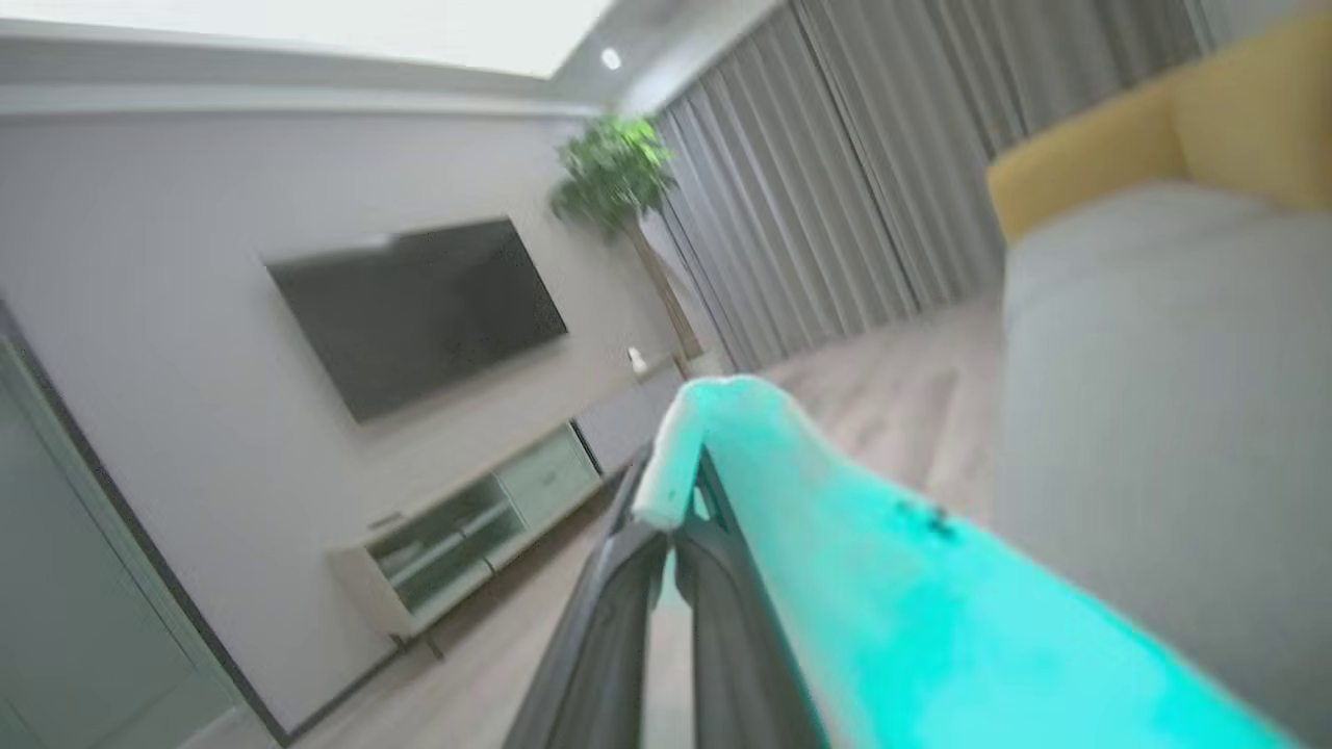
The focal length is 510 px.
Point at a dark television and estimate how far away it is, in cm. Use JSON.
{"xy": [415, 313], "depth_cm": 223.1}
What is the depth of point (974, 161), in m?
2.76
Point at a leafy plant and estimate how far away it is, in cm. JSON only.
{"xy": [614, 177], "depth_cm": 301.1}
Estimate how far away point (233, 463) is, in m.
1.71
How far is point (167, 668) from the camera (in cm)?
202.8
